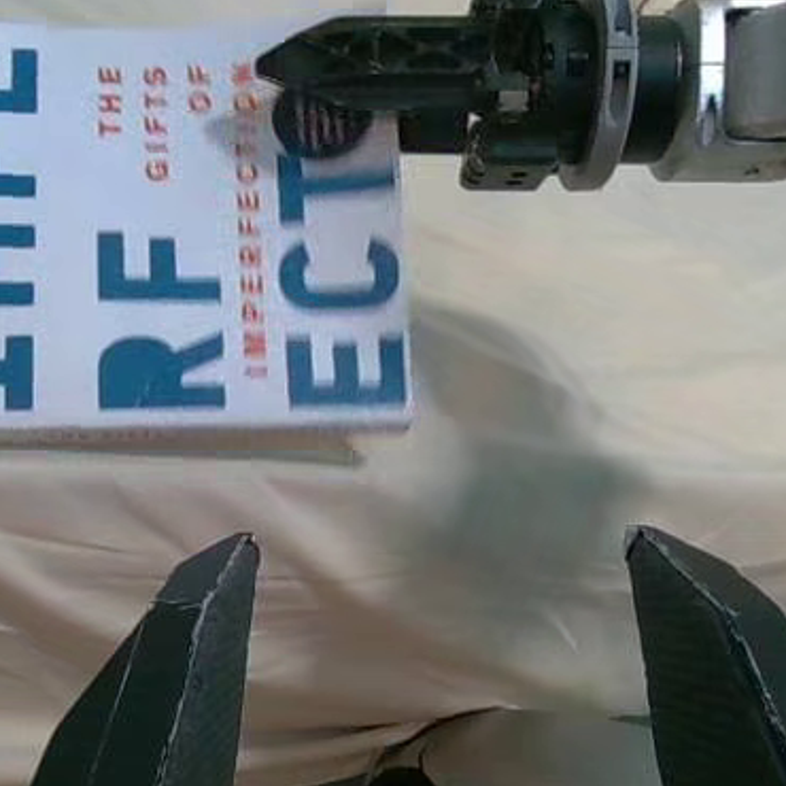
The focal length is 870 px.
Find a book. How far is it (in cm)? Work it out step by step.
Location: (52, 232)
Endpoints: (88, 439), (105, 31)
Size in pixels = √((105 - 88)² + (439 - 31)²) = 408 px
Real size ≈ 13.8 cm
Depth = focal length · real size / size in pixels = 870 · 13.8 / 408 = 29.4 cm
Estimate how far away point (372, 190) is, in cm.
28.8
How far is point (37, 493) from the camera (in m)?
0.264
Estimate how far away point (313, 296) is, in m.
0.286
